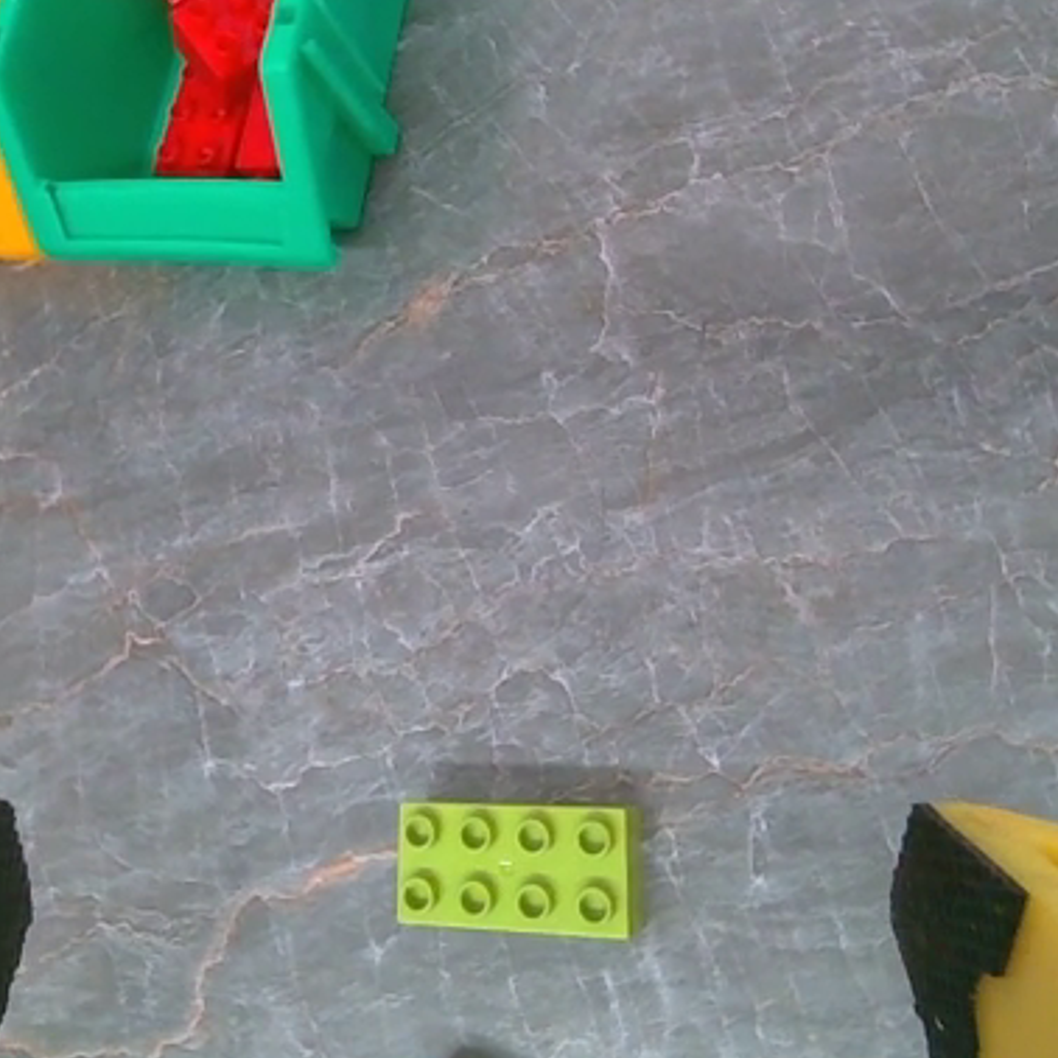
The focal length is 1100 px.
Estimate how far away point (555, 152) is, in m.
0.362
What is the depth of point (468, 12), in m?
0.391
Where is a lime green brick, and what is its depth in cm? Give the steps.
Location: (516, 869)
Edge pixels: (397, 867), (630, 872)
Span in pixels = √((630 - 397)² + (872 - 867)²) = 233 px
True span ≈ 6.3 cm
Distance = focal length × true span / span in pixels = 1100 × 6.3 / 233 = 29.7 cm
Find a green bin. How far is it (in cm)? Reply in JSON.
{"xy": [194, 211], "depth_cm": 35.8}
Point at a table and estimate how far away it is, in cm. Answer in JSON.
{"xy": [891, 340], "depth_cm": 30.6}
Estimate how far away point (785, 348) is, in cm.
31.6
